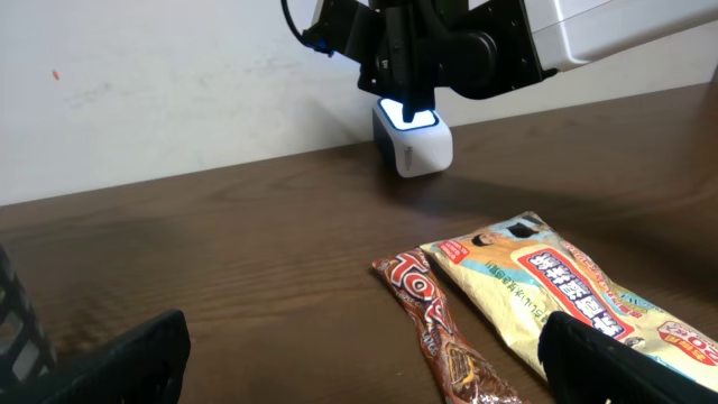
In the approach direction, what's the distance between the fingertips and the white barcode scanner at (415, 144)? 40.7 centimetres from the fingertips.
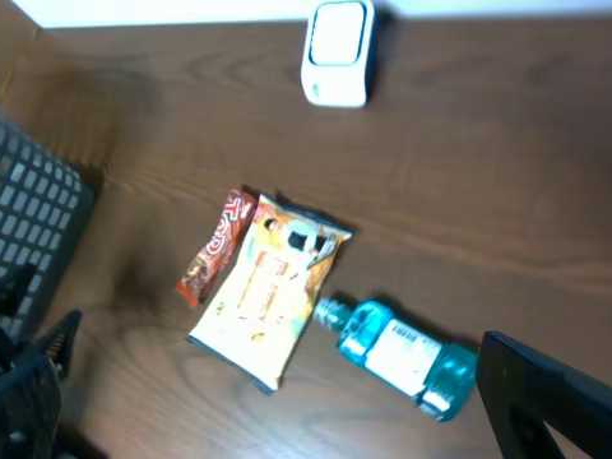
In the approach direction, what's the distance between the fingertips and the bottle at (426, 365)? 25.5 centimetres from the fingertips.
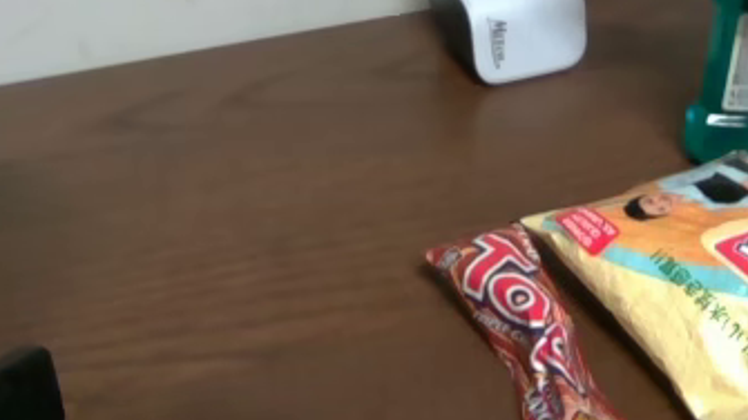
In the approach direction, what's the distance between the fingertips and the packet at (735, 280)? 15.8 centimetres from the fingertips.
